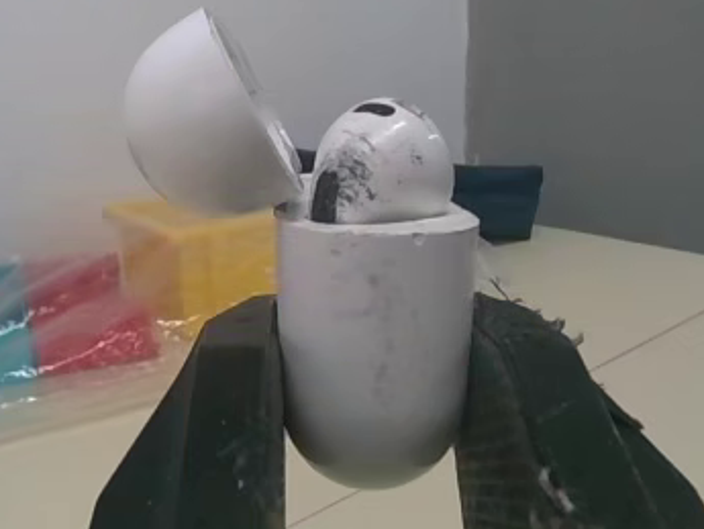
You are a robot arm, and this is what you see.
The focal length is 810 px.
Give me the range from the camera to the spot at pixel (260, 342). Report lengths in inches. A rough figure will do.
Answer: 3 in
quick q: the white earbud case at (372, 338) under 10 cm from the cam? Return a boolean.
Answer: true
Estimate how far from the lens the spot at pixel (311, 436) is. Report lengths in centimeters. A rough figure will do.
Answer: 8 cm
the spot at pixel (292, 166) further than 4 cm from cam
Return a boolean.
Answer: true
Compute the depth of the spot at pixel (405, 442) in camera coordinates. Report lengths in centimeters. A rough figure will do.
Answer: 8 cm
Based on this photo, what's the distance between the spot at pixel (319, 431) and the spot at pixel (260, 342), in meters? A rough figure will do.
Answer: 0.01 m
